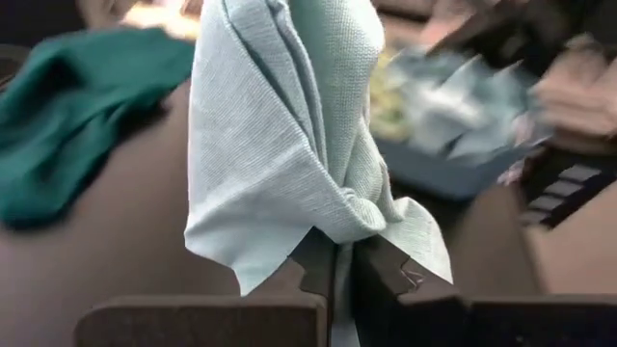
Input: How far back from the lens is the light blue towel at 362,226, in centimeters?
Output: Around 8.2cm.
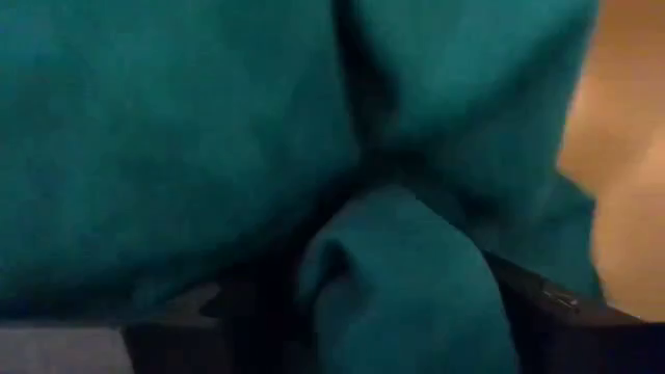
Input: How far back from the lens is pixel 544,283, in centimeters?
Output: Around 7.1cm.
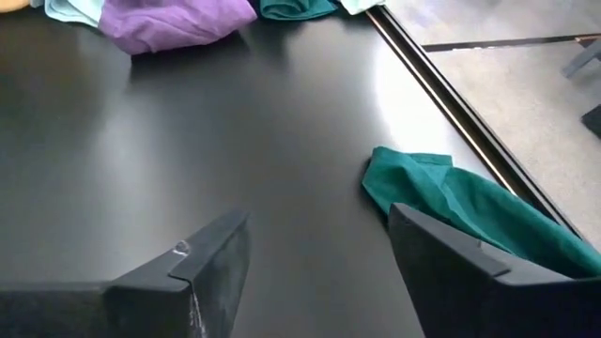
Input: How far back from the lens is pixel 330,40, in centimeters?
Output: Around 45.5cm.
